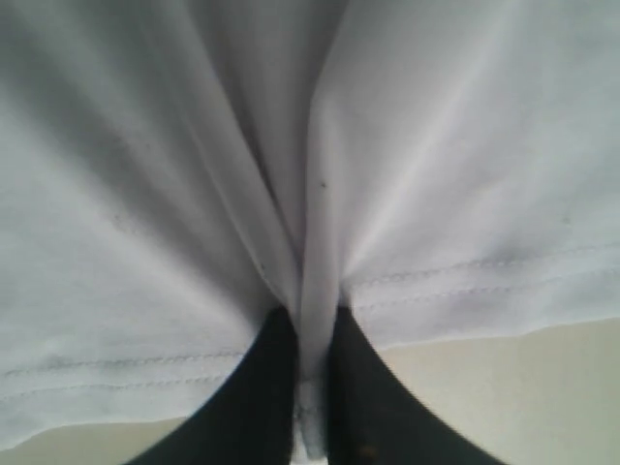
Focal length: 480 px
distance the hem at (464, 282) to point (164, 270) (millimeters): 79
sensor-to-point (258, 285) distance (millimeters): 122
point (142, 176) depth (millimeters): 113
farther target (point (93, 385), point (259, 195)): point (93, 385)
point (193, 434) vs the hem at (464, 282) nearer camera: point (193, 434)
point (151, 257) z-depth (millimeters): 119
